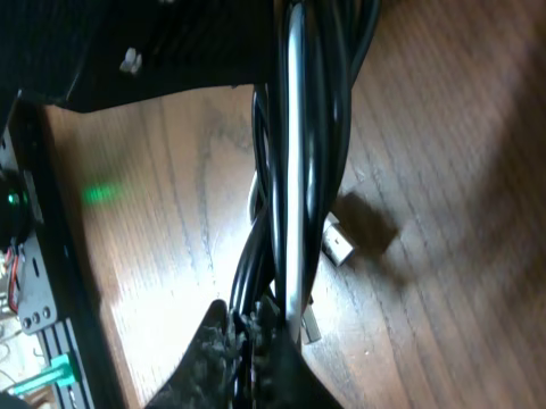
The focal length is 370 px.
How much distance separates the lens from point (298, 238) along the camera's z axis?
9.7cm

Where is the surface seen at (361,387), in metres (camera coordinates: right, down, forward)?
(0.037, 0.079, 0.162)

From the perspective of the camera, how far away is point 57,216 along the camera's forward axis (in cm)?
28.2

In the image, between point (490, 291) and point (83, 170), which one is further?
point (83, 170)

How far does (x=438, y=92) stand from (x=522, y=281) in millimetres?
70

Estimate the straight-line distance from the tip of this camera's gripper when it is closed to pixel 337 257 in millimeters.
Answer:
76

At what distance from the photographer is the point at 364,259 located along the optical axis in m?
0.157

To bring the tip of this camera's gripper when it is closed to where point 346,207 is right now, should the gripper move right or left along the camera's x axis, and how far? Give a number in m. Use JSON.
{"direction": "right", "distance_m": 0.041}

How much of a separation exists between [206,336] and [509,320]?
0.109 m

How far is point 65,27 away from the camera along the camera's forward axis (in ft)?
0.242

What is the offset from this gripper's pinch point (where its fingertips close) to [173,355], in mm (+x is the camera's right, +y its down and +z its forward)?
(-53, 61, 134)

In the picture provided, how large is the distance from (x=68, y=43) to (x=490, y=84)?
12.9 cm

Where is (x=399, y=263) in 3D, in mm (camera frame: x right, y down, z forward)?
(49, 23, 150)

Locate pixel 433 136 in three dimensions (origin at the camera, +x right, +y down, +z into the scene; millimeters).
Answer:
(58, -25, 141)

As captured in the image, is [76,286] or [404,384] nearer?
[404,384]

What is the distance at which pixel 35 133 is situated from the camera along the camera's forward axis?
294mm

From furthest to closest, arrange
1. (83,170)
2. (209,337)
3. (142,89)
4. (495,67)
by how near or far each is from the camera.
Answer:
(83,170)
(495,67)
(142,89)
(209,337)

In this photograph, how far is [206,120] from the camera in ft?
0.650

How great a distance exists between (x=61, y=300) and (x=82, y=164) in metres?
0.105

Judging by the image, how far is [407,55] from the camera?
5.62 inches

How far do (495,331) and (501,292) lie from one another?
0.014 meters

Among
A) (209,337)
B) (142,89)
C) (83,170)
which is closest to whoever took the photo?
(209,337)

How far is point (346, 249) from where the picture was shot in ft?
0.512

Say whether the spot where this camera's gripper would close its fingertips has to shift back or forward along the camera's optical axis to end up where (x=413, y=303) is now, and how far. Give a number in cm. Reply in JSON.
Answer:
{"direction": "forward", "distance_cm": 5.4}

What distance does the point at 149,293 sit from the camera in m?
0.237

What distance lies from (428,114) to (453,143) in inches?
0.55
